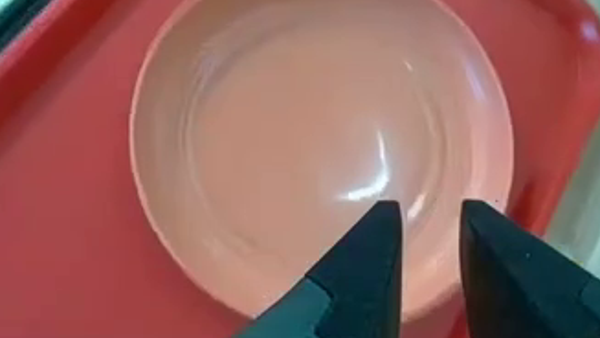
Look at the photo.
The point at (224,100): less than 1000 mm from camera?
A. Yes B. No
A

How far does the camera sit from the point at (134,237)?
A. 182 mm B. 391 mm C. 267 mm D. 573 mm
B

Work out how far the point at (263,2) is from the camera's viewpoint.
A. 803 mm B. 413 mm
B

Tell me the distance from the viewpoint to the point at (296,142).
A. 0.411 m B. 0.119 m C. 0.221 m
A

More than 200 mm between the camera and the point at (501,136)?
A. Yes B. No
A

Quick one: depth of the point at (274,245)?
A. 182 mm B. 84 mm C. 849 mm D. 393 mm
D

